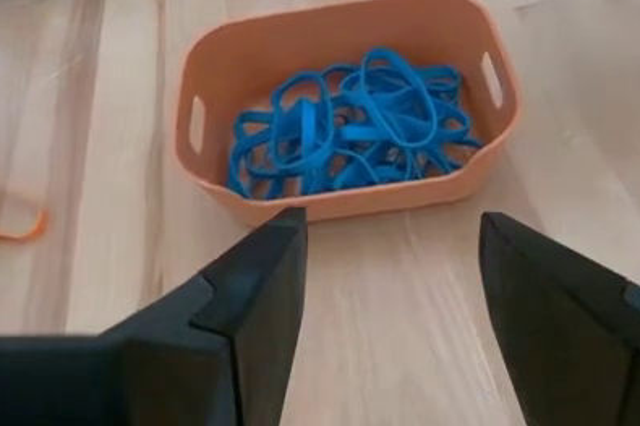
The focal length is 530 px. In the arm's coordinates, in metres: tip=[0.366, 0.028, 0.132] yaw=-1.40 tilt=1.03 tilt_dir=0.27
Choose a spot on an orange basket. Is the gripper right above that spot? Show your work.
Orange basket: pixel (428, 23)
Spot straight below the gripper: (429, 388)
Offset right in the picture ≈ 0.018 m
Offset up in the picture ≈ 0.170 m
Picture right, in the arm's axes = (cos(yaw), sin(yaw)) = (cos(-1.40), sin(-1.40)) = (0.170, -0.985)
Picture up, in the arm's axes = (-sin(yaw), cos(yaw)) = (0.985, 0.170)
Move = offset right * picture right + offset up * picture up = 0.018 * (0.170, -0.985) + 0.170 * (0.985, 0.170) = (0.171, 0.011) m
Target = tip + move = (0.366, 0.028) + (0.171, 0.011) = (0.537, 0.039) m
Distance to move = sqrt(0.171^2 + 0.011^2) = 0.171 m
Lined up (within 0.02 m)? 0.171 >= 0.02, so no
